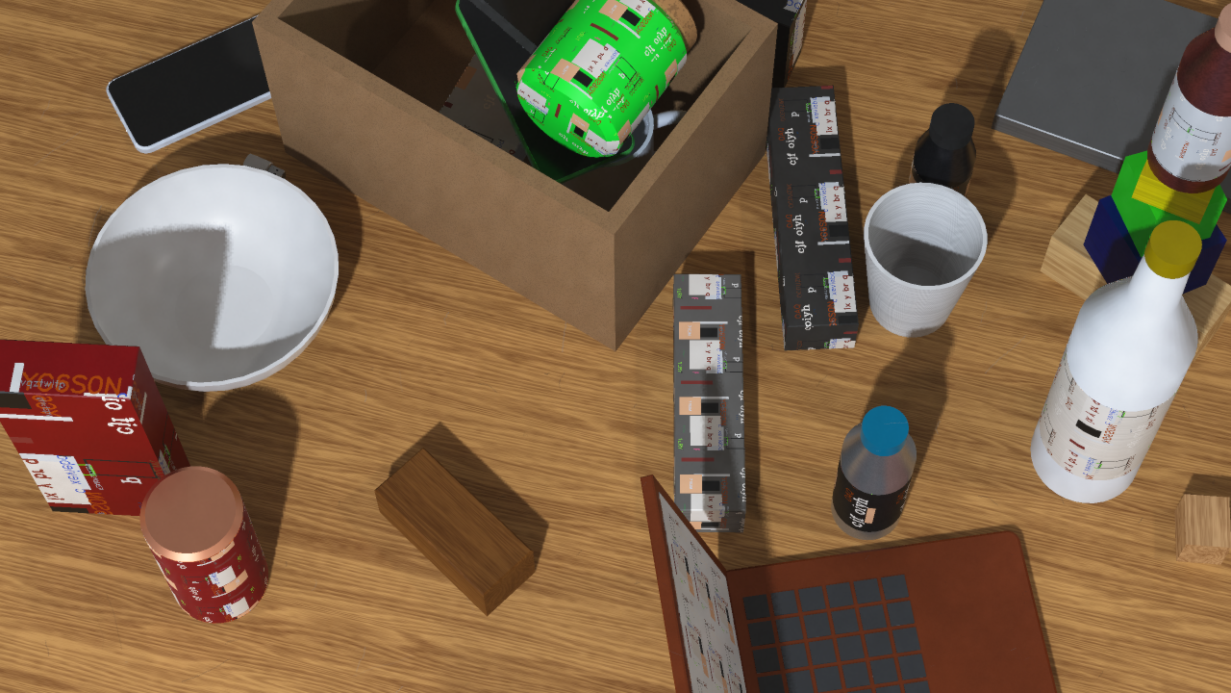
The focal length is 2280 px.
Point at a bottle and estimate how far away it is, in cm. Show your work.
Position in the image: (873, 474)
Endpoints: (839, 463), (909, 481)
Apparent size = sqrt((909 - 839)^2 + (481 - 463)^2) = 72 px
Real size ≈ 4.8 cm
Depth = focal length * real size / apparent size = 2280 * 4.8 / 72 = 152.0 cm
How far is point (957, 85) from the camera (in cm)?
174.2
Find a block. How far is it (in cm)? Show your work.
Position in the image: (1202, 528)
Endpoints: (1203, 496), (1203, 562)
Apparent size = 562 - 496 = 66 px
Real size ≈ 4.5 cm
Depth = focal length * real size / apparent size = 2280 * 4.5 / 66 = 155.5 cm
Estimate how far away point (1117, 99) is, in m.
1.710
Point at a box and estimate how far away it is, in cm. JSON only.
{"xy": [87, 423], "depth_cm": 145.0}
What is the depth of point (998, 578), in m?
1.548
